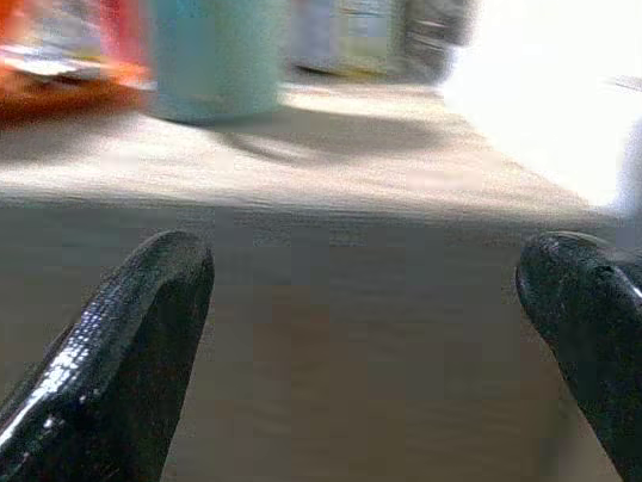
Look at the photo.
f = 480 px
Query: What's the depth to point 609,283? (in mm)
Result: around 73 millimeters
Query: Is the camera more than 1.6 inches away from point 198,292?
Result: yes
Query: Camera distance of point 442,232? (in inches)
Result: around 5.9 inches
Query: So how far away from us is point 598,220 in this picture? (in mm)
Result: around 146 millimeters
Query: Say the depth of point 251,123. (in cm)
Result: around 24.8 centimeters
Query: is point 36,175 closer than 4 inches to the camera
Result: no
